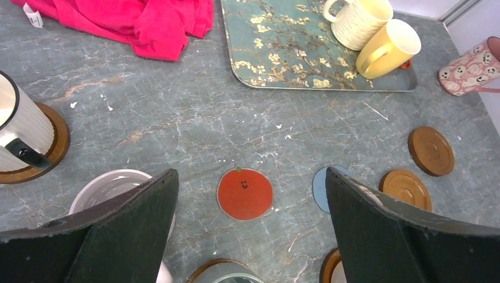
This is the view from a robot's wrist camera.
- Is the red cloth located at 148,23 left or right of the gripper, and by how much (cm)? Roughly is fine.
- Left 16 cm
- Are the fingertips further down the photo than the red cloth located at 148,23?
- Yes
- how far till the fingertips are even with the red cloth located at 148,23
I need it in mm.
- 310 mm
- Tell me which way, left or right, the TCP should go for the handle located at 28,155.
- Left
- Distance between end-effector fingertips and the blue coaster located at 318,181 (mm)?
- 306 mm
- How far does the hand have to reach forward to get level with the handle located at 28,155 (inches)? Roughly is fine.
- 3 in
